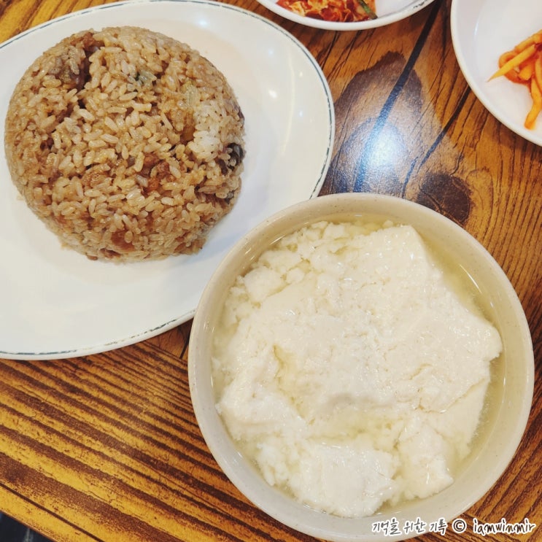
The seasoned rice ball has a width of 11 centimetres.
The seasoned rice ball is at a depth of 36 centimetres.
